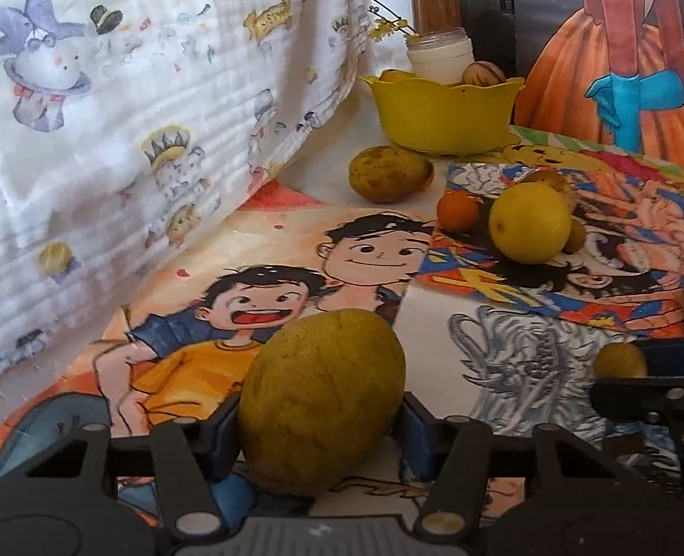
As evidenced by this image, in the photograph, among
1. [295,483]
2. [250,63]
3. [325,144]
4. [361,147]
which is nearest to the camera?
[295,483]

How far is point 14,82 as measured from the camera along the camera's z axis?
0.342 feet

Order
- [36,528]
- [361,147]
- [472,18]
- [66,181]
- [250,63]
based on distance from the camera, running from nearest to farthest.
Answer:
[36,528] < [66,181] < [250,63] < [361,147] < [472,18]

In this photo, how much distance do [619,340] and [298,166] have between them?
0.33 meters

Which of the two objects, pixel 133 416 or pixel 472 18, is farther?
pixel 472 18

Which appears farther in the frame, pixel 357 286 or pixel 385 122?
pixel 385 122

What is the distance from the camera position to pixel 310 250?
0.990 ft

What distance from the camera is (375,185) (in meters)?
0.35

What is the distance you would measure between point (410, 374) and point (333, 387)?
0.07 m

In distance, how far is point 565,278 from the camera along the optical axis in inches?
9.98

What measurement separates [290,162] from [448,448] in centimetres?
34.4

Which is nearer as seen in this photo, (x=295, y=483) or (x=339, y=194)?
(x=295, y=483)

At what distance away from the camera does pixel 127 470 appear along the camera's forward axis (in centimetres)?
8.2

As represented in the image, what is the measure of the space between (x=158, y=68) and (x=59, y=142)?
0.216 ft

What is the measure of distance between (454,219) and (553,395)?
173mm

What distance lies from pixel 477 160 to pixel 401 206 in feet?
0.65

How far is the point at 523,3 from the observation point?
65.3 centimetres

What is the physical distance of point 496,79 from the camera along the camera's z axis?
0.41 m

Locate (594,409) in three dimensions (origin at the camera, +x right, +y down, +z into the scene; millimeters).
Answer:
(112, 56, 152)

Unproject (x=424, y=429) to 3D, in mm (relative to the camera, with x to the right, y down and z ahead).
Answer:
(23, 40, 106)

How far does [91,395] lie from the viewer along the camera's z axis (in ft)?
0.56

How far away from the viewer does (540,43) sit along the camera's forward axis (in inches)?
27.05

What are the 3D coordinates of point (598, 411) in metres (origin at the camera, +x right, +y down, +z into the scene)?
(0.113, 0.056, 0.150)
